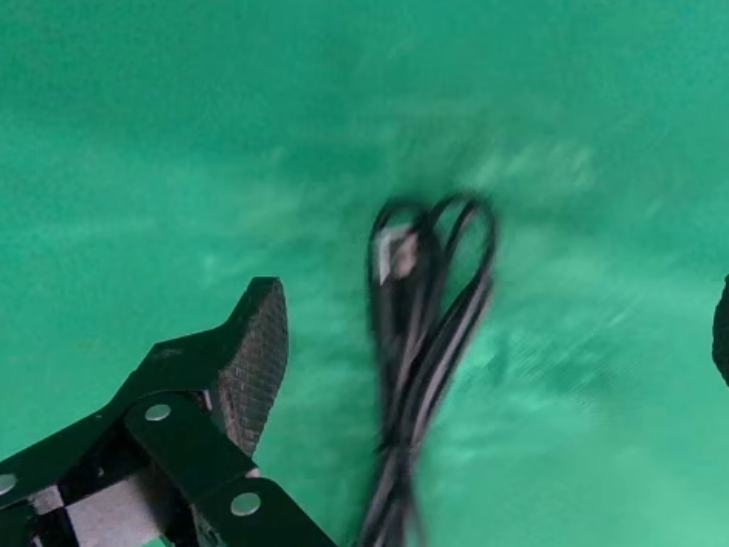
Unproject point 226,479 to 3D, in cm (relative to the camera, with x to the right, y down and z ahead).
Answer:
(-1.7, 2.7, 9.0)

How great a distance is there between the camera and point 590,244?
0.228 meters

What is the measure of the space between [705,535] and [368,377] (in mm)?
156

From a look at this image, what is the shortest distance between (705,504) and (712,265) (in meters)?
0.100

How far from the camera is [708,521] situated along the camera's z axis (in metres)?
0.257

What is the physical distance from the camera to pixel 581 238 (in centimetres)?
22.7

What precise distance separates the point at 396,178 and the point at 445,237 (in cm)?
2.6

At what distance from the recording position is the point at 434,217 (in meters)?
0.225

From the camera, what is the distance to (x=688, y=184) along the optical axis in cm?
22.4

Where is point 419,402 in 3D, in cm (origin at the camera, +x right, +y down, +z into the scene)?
(2.0, 4.6, 24.0)

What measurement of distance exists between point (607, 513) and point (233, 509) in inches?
8.41

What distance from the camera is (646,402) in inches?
9.57

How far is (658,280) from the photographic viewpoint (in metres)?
0.231

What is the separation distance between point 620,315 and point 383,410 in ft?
0.300

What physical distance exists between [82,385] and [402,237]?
0.113m

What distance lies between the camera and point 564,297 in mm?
232

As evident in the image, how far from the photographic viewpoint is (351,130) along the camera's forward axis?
0.218m

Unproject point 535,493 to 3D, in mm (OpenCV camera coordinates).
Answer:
(65, 84, 252)
